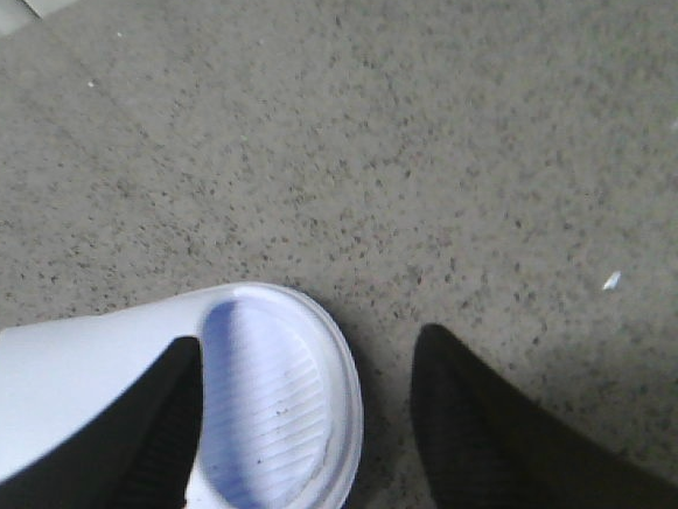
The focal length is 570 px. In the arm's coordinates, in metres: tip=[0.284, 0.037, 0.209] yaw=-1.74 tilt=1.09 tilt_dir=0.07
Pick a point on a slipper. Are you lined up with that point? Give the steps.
Slipper: pixel (106, 383)
Spot straight below the gripper: (432, 474)
Offset right in the image ≈ -0.091 m
Offset up in the image ≈ 0.030 m
Image right, in the arm's axes = (cos(yaw), sin(yaw)) = (cos(-1.74), sin(-1.74)) = (-0.168, -0.986)
Image up, in the arm's axes = (-sin(yaw), cos(yaw)) = (0.986, -0.168)
Move = offset right × image right + offset up × image up = -0.091 × (-0.168, -0.986) + 0.030 × (0.986, -0.168) = (0.045, 0.085) m
Goal = tip + move = (0.284, 0.037) + (0.045, 0.085) = (0.329, 0.122) m
Length of the move = √(0.045² + 0.085²) = 0.096 m
Lined up (within 0.02 m)? 0.096 ≥ 0.02, so no
